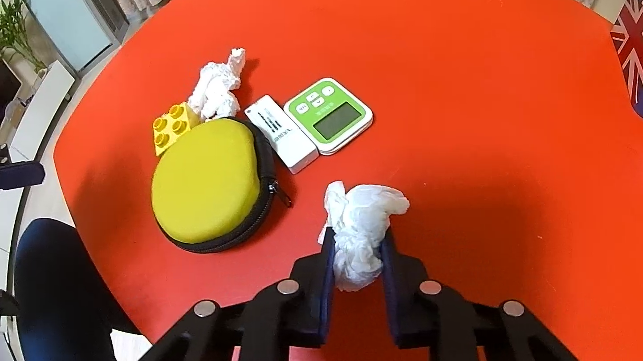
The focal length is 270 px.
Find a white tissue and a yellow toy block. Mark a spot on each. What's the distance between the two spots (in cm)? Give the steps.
White tissue: at (357, 214), depth ≈ 10.9 cm
Yellow toy block: at (179, 120), depth ≈ 14.9 cm
Difference across the image ≈ 12.5 cm
Depth difference = 14.9 - 10.9 = 4.0 cm
Straight-line distance = sqrt(difference across the image^2 + depth difference^2) = sqrt(12.5^2 + 4.0^2) = 13.1 cm
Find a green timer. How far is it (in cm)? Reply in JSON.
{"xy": [327, 112], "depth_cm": 16.0}
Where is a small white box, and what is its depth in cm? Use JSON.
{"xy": [293, 146], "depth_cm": 14.9}
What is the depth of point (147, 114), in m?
0.188
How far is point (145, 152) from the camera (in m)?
0.169
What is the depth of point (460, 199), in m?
0.137
